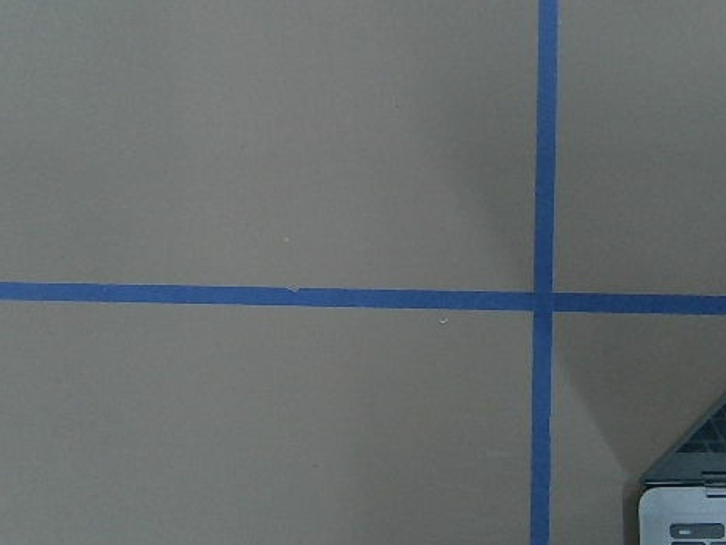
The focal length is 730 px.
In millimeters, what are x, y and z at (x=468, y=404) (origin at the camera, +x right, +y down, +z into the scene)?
(57, 72, 394)

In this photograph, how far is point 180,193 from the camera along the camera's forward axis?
1.326 ft

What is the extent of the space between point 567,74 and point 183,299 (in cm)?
24.2

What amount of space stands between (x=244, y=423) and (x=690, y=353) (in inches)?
9.56

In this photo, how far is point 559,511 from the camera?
0.39m

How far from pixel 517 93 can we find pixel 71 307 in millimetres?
274

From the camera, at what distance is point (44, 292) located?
1.341 ft

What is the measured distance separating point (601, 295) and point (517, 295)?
1.75 inches

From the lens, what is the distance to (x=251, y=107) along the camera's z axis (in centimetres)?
40.2

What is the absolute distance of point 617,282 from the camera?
0.39m

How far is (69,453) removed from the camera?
1.338 ft

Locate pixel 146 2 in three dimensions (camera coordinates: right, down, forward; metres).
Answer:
(-0.122, -0.152, 0.406)

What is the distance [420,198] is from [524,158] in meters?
0.06

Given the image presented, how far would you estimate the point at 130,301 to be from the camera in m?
0.41

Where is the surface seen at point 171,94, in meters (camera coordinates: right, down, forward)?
(-0.107, -0.100, 0.405)

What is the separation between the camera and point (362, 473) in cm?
39.8

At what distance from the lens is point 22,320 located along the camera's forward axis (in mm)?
410

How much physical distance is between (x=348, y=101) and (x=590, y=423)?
0.22m
